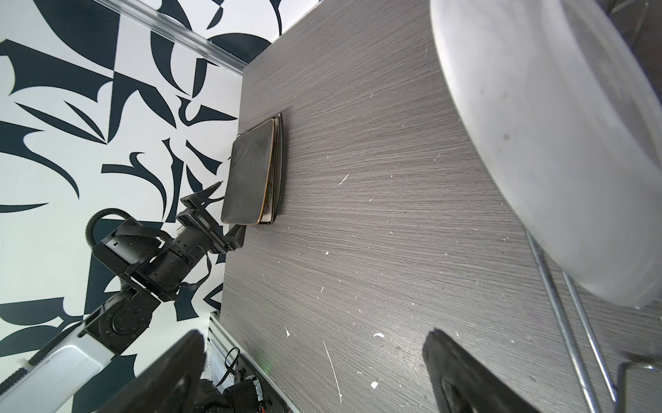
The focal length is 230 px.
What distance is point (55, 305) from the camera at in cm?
49.8 centimeters
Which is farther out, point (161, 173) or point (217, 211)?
point (217, 211)
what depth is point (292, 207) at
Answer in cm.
46.6 centimeters
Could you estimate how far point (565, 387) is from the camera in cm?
18.4 centimeters
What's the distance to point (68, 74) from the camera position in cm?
49.6 centimeters
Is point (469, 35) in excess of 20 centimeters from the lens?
no
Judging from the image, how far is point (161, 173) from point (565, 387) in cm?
78.2 centimeters
